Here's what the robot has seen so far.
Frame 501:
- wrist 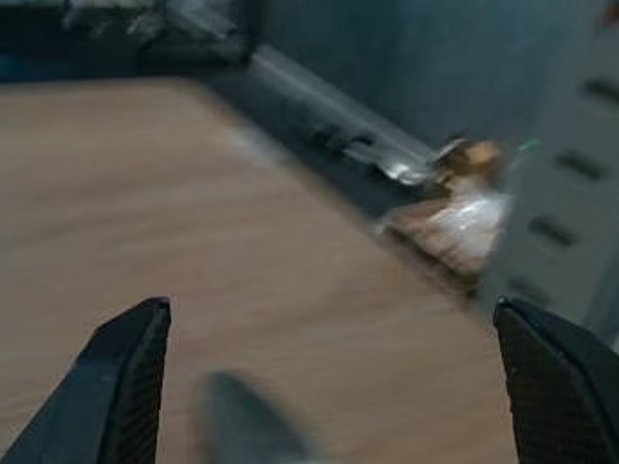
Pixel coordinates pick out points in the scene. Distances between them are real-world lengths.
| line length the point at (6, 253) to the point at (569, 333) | 0.294 meters |
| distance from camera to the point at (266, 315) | 0.328 meters |
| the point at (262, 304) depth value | 0.335 meters |
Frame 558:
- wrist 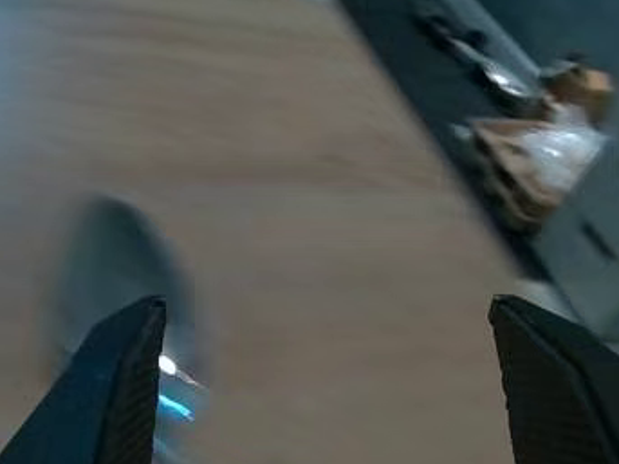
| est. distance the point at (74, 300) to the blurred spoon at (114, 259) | 0.019 meters |
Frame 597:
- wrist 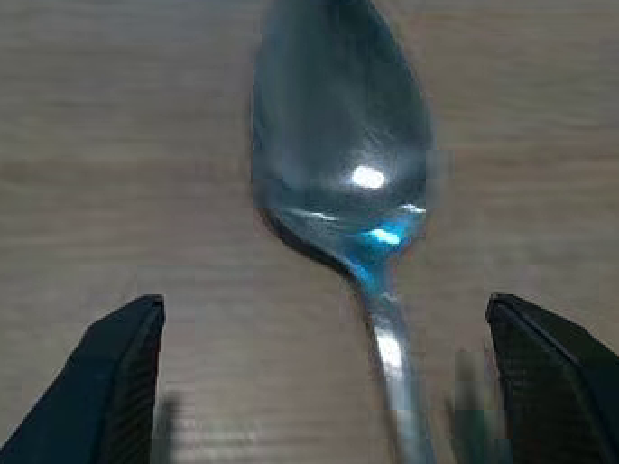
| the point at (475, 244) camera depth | 0.141 meters |
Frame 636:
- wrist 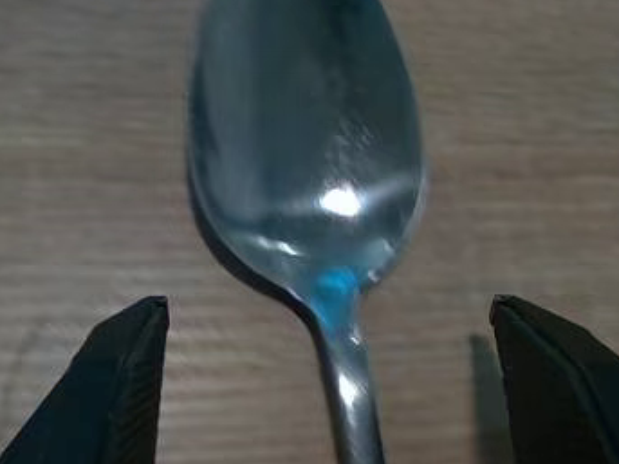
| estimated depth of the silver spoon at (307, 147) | 0.115 meters |
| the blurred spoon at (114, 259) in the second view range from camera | 0.199 meters |
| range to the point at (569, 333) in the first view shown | 0.096 meters |
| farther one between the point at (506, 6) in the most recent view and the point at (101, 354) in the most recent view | the point at (506, 6) in the most recent view |
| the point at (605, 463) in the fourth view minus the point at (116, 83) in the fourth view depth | -0.054 meters |
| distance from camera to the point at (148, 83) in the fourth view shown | 0.129 meters |
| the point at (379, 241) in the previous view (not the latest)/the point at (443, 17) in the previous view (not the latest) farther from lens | the point at (443, 17) in the previous view (not the latest) |
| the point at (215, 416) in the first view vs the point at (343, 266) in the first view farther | the point at (343, 266) in the first view |
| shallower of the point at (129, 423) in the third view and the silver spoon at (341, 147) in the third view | the point at (129, 423) in the third view |
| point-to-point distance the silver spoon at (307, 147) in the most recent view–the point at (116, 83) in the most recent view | 0.039 meters |
